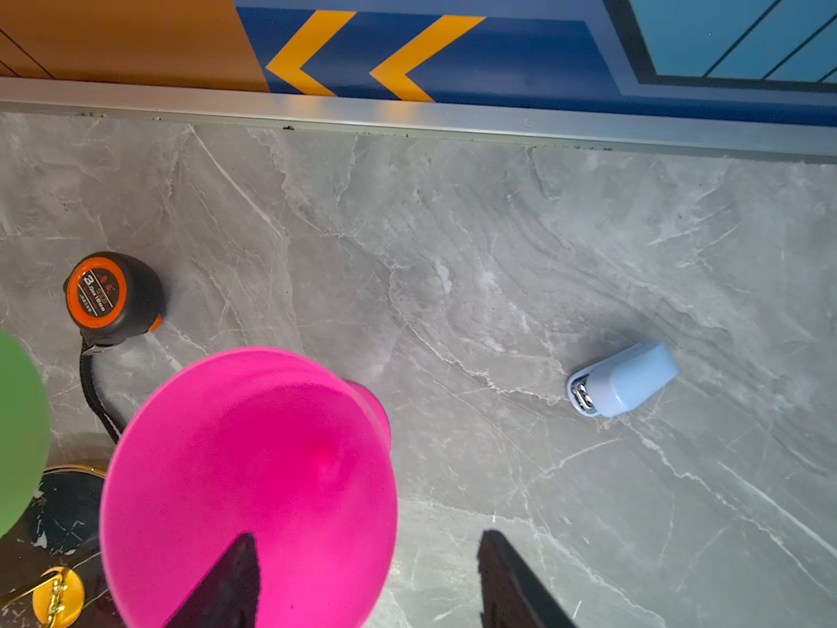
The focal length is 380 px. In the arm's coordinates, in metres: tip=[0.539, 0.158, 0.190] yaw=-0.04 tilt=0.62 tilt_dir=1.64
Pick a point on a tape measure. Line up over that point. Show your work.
Tape measure: pixel (111, 297)
Spot straight below the gripper: (378, 531)
Offset right in the picture ≈ -0.185 m
Offset up in the picture ≈ 0.097 m
Picture right, in the arm's axes = (cos(yaw), sin(yaw)) = (cos(-0.04), sin(-0.04)) = (0.999, -0.040)
Picture up, in the arm's axes = (-sin(yaw), cos(yaw)) = (0.040, 0.999)
Move = offset right * picture right + offset up * picture up = -0.185 * (0.999, -0.040) + 0.097 * (0.040, 0.999) = (-0.181, 0.104) m
Goal = tip + move = (0.539, 0.158) + (-0.181, 0.104) = (0.358, 0.262) m
Distance to move = sqrt((-0.181)^2 + 0.104^2) = 0.209 m
Lined up already (within 0.02 m)? 0.209 >= 0.02, so no
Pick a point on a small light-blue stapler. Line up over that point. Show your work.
Small light-blue stapler: pixel (620, 380)
Spot straight below the gripper: (378, 531)
Offset right in the picture ≈ 0.133 m
Offset up in the picture ≈ 0.046 m
Picture right, in the arm's axes = (cos(yaw), sin(yaw)) = (cos(-0.04), sin(-0.04)) = (0.999, -0.040)
Picture up, in the arm's axes = (-sin(yaw), cos(yaw)) = (0.040, 0.999)
Move = offset right * picture right + offset up * picture up = 0.133 * (0.999, -0.040) + 0.046 * (0.040, 0.999) = (0.135, 0.041) m
Goal = tip + move = (0.539, 0.158) + (0.135, 0.041) = (0.674, 0.199) m
Distance to move = sqrt(0.135^2 + 0.041^2) = 0.141 m
Lined up already (within 0.02 m)? 0.141 >= 0.02, so no
